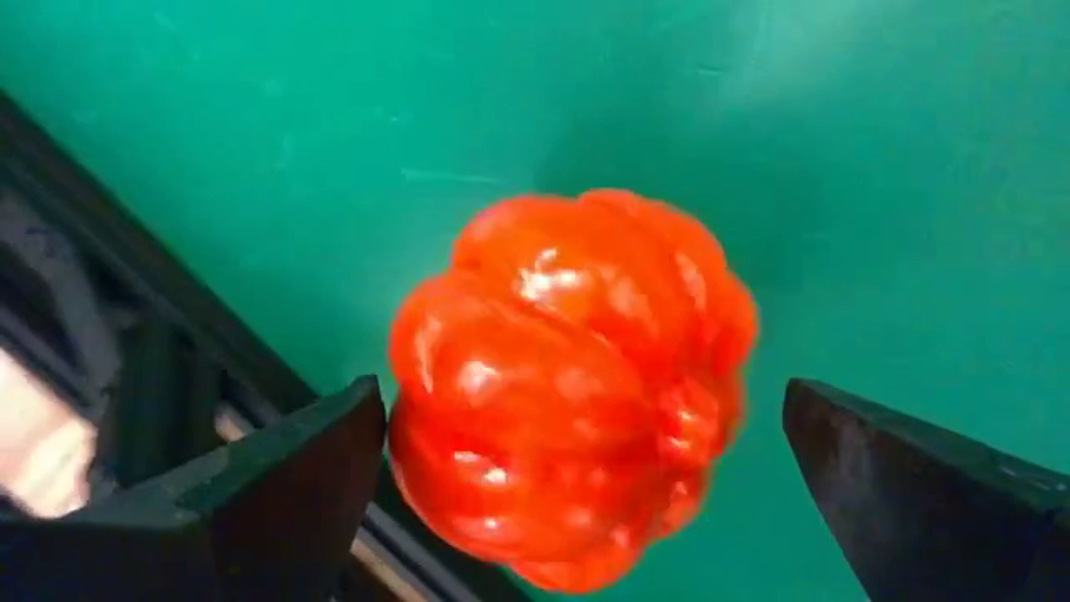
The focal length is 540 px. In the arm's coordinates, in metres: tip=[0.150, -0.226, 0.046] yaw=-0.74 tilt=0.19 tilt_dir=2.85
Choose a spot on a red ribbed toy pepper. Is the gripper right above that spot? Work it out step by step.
Red ribbed toy pepper: at (569, 385)
Going straight down, the gripper lands at: (589, 400)
Error right in the picture ≈ -0.003 m
Error up in the picture ≈ 0.014 m
Picture right, in the arm's axes = (cos(yaw), sin(yaw)) = (cos(-0.74), sin(-0.74)) = (0.738, -0.674)
Picture up, in the arm's axes = (-sin(yaw), cos(yaw)) = (0.674, 0.738)
Move = error right × picture right + error up × picture up = -0.003 × (0.738, -0.674) + 0.014 × (0.674, 0.738) = (0.007, 0.012) m
Target = tip + move = (0.150, -0.226) + (0.007, 0.012) = (0.157, -0.214) m
Length of the move = √(0.007² + 0.012²) = 0.014 m
Lined up (within 0.02 m)? 0.014 < 0.02, so yes
